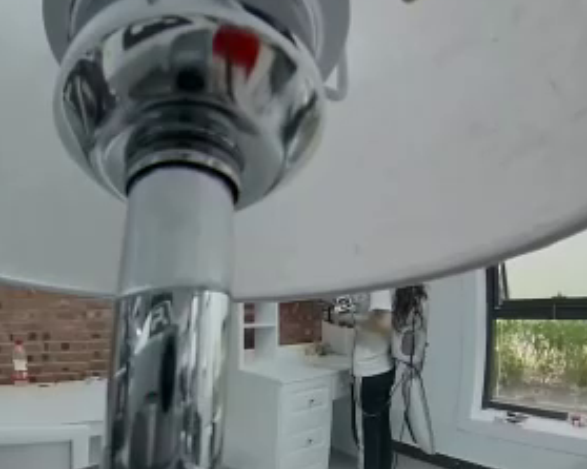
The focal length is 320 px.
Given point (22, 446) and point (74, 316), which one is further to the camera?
point (74, 316)

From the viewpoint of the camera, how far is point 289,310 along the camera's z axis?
7.965ft

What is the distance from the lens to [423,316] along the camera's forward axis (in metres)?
1.598

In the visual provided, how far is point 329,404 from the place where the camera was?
1664 millimetres

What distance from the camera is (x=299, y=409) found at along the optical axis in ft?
4.958

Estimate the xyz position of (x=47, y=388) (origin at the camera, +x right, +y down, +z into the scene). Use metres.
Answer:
(-1.056, 0.670, 1.000)

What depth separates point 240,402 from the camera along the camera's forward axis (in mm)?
1638

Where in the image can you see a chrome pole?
[167,375]

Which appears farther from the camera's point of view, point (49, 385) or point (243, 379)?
point (243, 379)

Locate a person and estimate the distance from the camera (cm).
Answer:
(369, 396), 148.7 cm

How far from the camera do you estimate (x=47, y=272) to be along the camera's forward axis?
100mm

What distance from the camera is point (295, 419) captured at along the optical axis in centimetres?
148.3

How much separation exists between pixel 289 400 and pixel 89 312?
3.840 feet

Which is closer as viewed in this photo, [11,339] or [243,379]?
[11,339]

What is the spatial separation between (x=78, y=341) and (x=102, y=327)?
0.513 feet

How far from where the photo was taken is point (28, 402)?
78.9 cm

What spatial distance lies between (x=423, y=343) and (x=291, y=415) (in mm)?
745

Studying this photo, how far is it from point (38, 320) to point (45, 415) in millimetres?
733

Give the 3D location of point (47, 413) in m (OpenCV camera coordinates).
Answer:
(-0.797, 0.599, 0.733)
